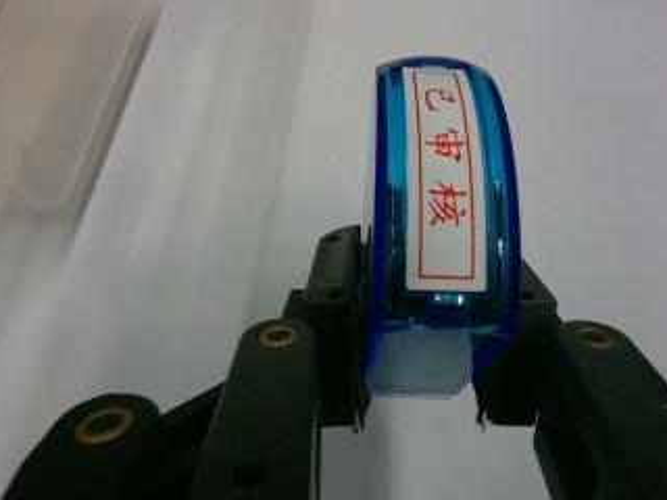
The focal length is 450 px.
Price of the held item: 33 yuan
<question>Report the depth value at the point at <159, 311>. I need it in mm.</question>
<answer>154mm.</answer>
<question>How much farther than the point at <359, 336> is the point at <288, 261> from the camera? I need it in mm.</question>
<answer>84mm.</answer>
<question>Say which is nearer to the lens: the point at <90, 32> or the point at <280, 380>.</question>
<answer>The point at <280, 380>.</answer>
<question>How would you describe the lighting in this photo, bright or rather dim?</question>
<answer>Rather dim</answer>
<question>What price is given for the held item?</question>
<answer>The held item's price is given as 33 yuan.</answer>
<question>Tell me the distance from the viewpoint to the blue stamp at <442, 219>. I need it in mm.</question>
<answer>56mm.</answer>
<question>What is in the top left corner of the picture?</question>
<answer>A translucent plastic container</answer>
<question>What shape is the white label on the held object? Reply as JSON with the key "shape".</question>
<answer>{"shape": "rectangle"}</answer>
